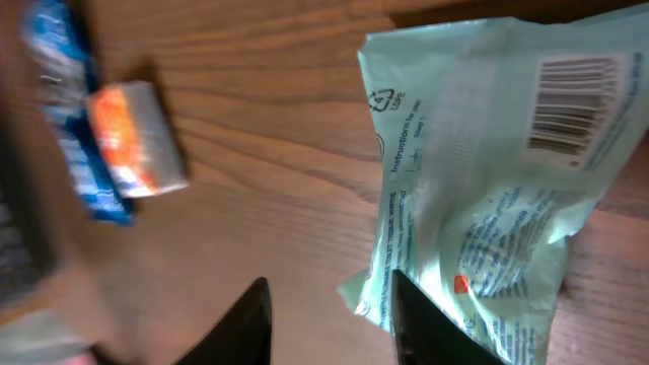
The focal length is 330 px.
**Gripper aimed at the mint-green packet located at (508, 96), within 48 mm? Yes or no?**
no

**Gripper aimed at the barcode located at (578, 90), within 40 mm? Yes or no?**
no

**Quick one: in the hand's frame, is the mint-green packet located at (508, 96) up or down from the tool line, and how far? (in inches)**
In the gripper frame, the vertical correction needed to align with the mint-green packet located at (508, 96) is 2.1 in up.

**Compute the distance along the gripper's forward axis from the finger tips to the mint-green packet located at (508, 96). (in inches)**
Roughly 0.9 in.

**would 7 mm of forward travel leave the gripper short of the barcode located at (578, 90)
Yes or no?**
yes

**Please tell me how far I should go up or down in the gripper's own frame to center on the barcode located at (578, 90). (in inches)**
The up/down offset of the barcode located at (578, 90) from the tool axis, in the end effector's frame, is 2.2 in up.

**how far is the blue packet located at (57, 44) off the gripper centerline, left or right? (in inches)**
7.4 in left or so.

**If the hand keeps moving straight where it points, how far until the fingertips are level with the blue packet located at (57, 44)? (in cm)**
The blue packet located at (57, 44) is 17.7 cm ahead.

